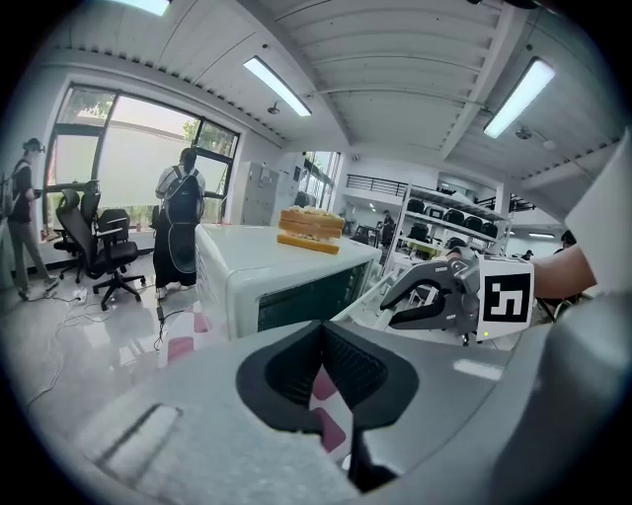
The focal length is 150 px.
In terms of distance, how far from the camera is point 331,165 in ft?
14.015

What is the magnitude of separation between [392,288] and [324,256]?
11.4cm

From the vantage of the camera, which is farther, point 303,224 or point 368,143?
point 368,143

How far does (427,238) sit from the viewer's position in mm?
2107

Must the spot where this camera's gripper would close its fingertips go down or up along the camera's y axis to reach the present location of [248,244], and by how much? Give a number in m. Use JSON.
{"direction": "up", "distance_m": 0.058}

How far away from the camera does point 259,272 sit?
0.138 metres

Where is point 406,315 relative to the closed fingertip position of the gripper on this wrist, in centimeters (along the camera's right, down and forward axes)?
(12.3, 4.9, 8.3)

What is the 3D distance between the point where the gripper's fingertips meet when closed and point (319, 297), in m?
0.404

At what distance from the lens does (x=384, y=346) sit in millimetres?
66

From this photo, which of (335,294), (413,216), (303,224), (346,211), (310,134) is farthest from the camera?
(346,211)

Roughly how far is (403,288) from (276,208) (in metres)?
3.850

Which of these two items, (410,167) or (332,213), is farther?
(410,167)

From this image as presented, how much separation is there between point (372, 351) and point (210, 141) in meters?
3.800

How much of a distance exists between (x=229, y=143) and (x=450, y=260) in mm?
4004

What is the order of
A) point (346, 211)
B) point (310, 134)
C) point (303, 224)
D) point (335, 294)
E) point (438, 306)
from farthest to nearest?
1. point (346, 211)
2. point (310, 134)
3. point (335, 294)
4. point (303, 224)
5. point (438, 306)

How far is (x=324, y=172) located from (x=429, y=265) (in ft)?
15.854

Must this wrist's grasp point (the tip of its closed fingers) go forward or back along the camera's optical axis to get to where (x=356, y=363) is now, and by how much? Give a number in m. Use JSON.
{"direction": "back", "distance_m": 0.042}

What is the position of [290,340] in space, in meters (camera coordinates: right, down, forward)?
(-0.016, 0.055, 0.078)

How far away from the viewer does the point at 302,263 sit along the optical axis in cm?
18.9

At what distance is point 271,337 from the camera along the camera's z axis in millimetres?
79

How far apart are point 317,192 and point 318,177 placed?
51.2 centimetres

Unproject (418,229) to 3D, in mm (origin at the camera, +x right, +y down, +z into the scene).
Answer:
(1608, -287, 2144)

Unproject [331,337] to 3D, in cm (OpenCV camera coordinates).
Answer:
(0.8, 6.0, 9.0)

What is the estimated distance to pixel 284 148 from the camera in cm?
359.4

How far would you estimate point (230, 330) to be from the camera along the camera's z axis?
133mm

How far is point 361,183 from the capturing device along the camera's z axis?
13.594 ft

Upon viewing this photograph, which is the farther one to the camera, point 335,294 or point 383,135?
point 383,135
